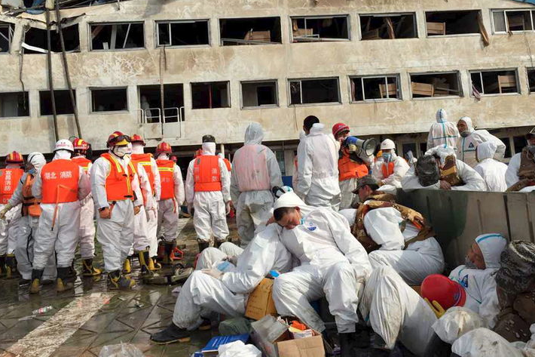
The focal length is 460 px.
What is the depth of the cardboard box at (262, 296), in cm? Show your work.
Edge pixels: (262, 278), (262, 318)
True size: about 33.1 cm
Size in the image = 318 - 278 = 40 px
Distance = focal length * true size / size in the image = 460 * 33.1 / 40 = 380.6 cm
